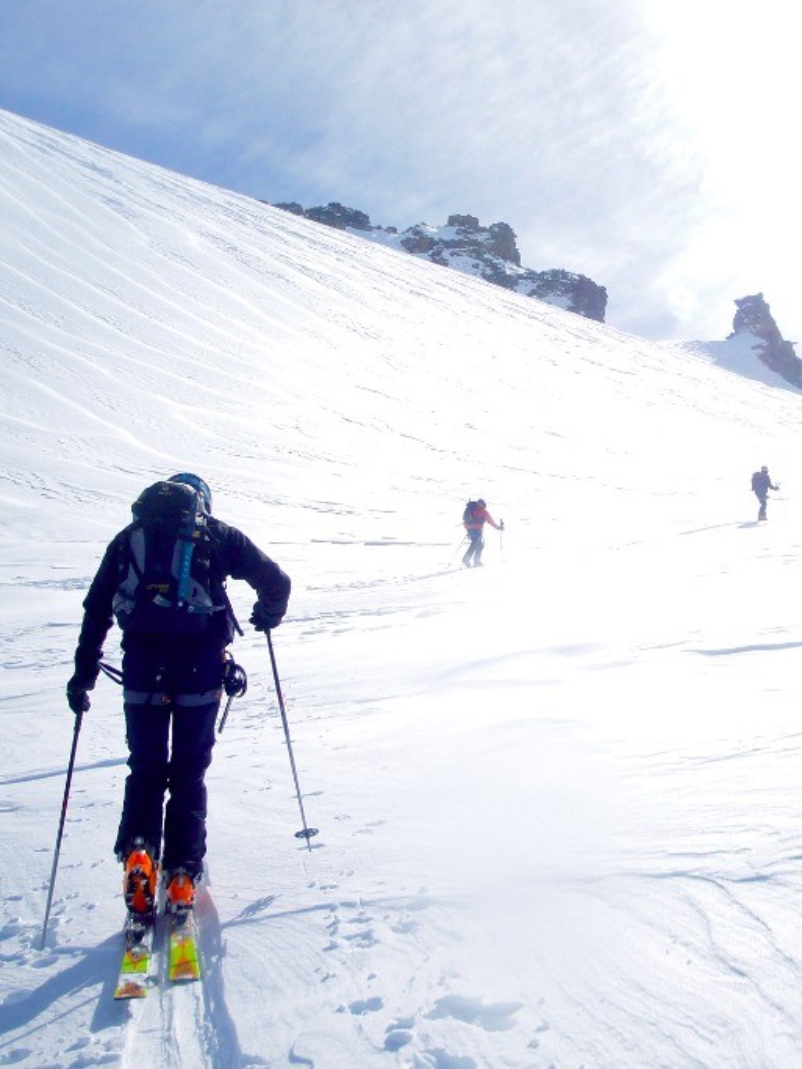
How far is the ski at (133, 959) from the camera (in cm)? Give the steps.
Opposite edges: (143, 923), (129, 1000)
Physical size ≈ 26.8 cm
Size in the image = √((143 - 129)² + (1000 - 923)²) = 78 px
Focal length ≈ 820 px
Depth = focal length × physical size / size in the image = 820 × 26.8 / 78 = 281.7 cm
